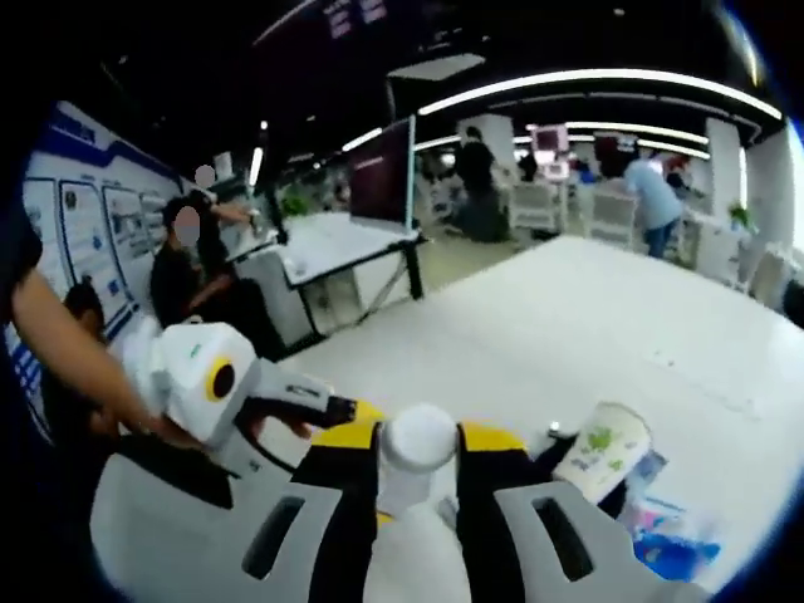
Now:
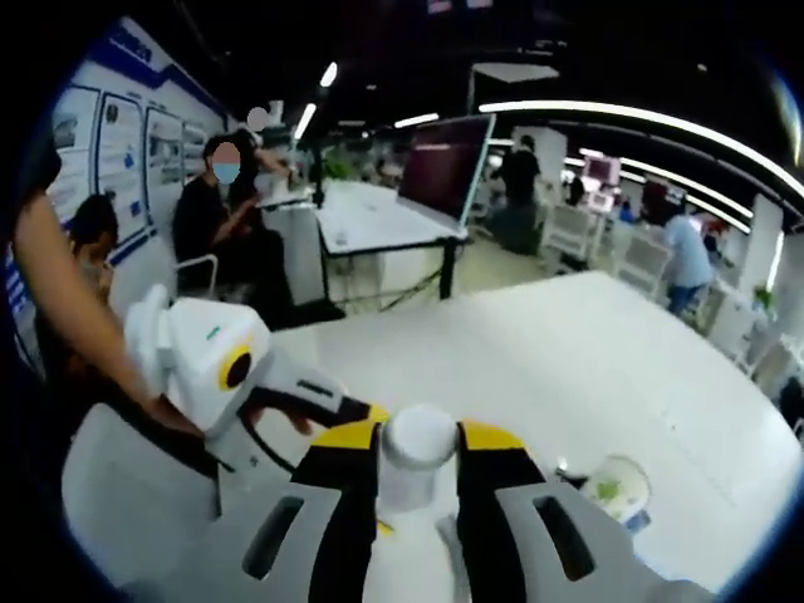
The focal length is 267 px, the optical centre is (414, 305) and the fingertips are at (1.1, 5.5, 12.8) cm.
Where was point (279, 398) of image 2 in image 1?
[273, 406]
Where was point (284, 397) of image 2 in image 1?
[277, 404]
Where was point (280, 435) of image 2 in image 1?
[283, 442]
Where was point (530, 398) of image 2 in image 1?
[512, 373]
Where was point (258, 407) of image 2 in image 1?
[258, 418]
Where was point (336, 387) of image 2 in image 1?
[322, 388]
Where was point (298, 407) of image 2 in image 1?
[291, 412]
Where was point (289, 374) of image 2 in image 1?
[277, 382]
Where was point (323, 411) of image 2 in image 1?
[313, 412]
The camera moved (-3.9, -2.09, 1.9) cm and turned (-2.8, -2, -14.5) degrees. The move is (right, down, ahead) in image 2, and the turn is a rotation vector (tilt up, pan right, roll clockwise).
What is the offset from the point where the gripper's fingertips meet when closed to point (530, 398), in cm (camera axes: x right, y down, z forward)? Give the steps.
Match in image 1: (512, 373)
Lens distortion: too large to triangulate
Depth ≈ 33.4 cm
Right of the camera ≈ 16.3 cm
Down from the camera ≈ 13.2 cm
From the fingertips = (right, down, depth) - fingertips = (16.3, 13.2, 33.4) - (1.1, 5.5, 12.8) = (15.2, 7.7, 20.6) cm
Between the fingers? no
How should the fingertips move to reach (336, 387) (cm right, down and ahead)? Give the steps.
Match in image 1: (322, 388)
Lens distortion: small
With the camera's turn undone = (322, 388) rotated by (2.8, 2, 14.5) degrees = (317, 349)
Parallax in y = 349 - 387 = -38 px
Pixels from centre = 349 - 305 = 44 px
Depth = (focal length · move down - pixels from centre · move ahead) / parallax = (267 · (-2.09) - 44 · 1.9) / (-38) = (-558.03 - 83.6) / (-38) = -641.63 / (-38) = 16.9 cm
Right of the camera ≈ -5.3 cm
Down from the camera ≈ 5.6 cm
From the fingertips = (right, down, depth) - fingertips = (-5.3, 5.6, 16.9) - (1.1, 5.5, 12.8) = (-6.4, 0.1, 4.1) cm
Between the fingers? no
